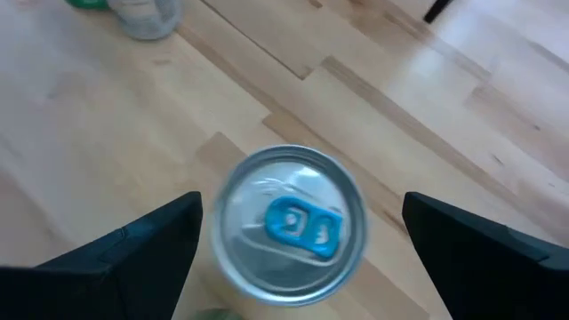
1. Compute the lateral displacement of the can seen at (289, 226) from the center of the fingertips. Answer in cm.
0.9 centimeters left
